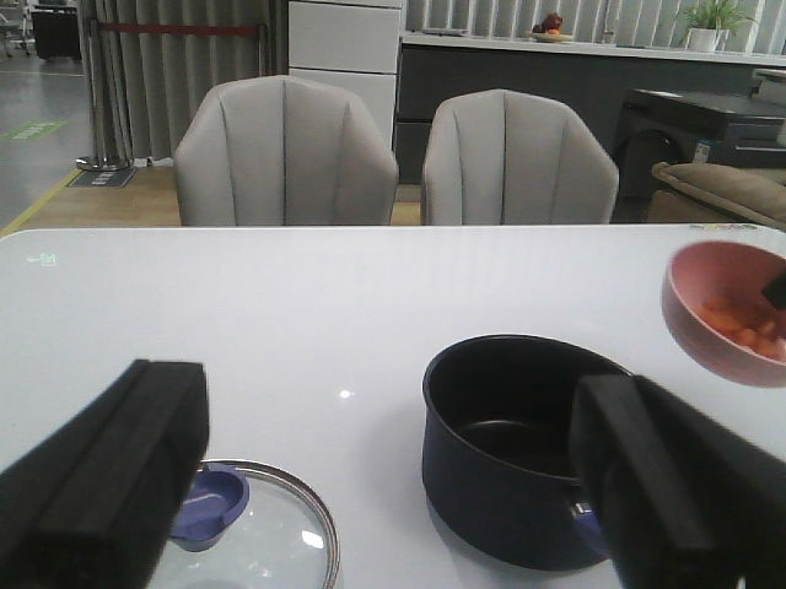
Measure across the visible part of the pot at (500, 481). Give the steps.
Physical size ≈ 17.5 cm
Opposite edges: (504, 560), (529, 337)
Size in pixels = √((529 - 504)² + (560 - 337)²) = 224 px
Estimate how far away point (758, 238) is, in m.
1.05
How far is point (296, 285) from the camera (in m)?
0.77
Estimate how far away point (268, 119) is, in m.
1.37
